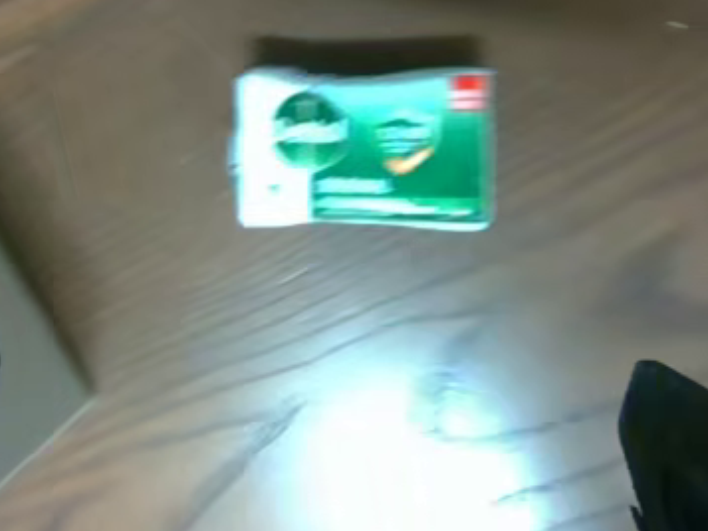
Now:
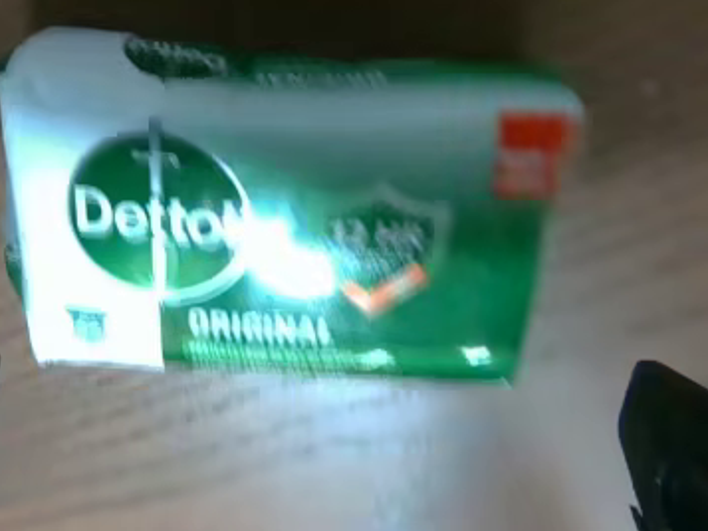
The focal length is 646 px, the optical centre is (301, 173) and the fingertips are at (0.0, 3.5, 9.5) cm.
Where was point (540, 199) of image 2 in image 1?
[475, 111]
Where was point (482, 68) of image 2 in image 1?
[449, 64]
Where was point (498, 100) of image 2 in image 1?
[453, 71]
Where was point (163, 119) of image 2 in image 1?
[312, 88]
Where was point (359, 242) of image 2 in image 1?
[396, 137]
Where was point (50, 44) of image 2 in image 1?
[264, 68]
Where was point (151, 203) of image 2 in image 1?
[306, 123]
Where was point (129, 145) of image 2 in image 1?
[296, 99]
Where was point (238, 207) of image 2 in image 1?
[342, 123]
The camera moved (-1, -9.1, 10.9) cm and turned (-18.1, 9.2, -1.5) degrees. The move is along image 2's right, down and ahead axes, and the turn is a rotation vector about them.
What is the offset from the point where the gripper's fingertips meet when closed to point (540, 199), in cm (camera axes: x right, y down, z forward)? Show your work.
Same point in image 1: (475, 111)
Lens distortion: small
Corrected for the turn = (475, 111) rotated by (18.1, -9.2, 1.5) degrees = (381, -100)
Disparity in y = -100 − 199 = -299 px
Pixels from centre = -100 − 173 = -273 px
Depth = (focal length × move down − pixels from centre × move ahead) ÷ disparity = (646 × (-9.1) − (-273) × 10.9) ÷ (-299) = (-5878.6 − (-2975.7)) ÷ (-299) = -2902.9 ÷ (-299) = 9.7 cm
Right of the camera = (x − centre x) × depth ÷ focal length = (540 − 301) × 9.7 ÷ 646 = 3.6 cm
Down from the camera = (y − centre y) × depth ÷ focal length = (199 − 173) × 9.7 ÷ 646 = 0.4 cm
Offset = (right, down, depth) − fingertips = (3.6, 0.4, 9.7) − (0.0, 3.5, 9.5) = (3.6, -3.1, 0.2) cm
Would closing now pinch that exact spot? no
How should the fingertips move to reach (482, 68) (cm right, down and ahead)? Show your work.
Same point in image 1: (449, 64)
Lens distortion: small
Corrected for the turn = (449, 64) rotated by (18.1, -9.2, 1.5) degrees = (358, -157)
Disparity in y = -157 − 68 = -225 px
Pixels from centre = -157 − 173 = -330 px
Depth = (focal length × move down − pixels from centre × move ahead) ÷ disparity = (646 × (-9.1) − (-330) × 10.9) ÷ (-225) = (-5878.6 − (-3597)) ÷ (-225) = -2281.6 ÷ (-225) = 10.1 cm
Right of the camera = (x − centre x) × depth ÷ focal length = (482 − 301) × 10.1 ÷ 646 = 2.8 cm
Down from the camera = (y − centre y) × depth ÷ focal length = (68 − 173) × 10.1 ÷ 646 = -1.6 cm
Offset = (right, down, depth) − fingertips = (2.8, -1.6, 10.1) − (0.0, 3.5, 9.5) = (2.8, -5.1, 0.6) cm
Would closing now pinch that exact spot? no
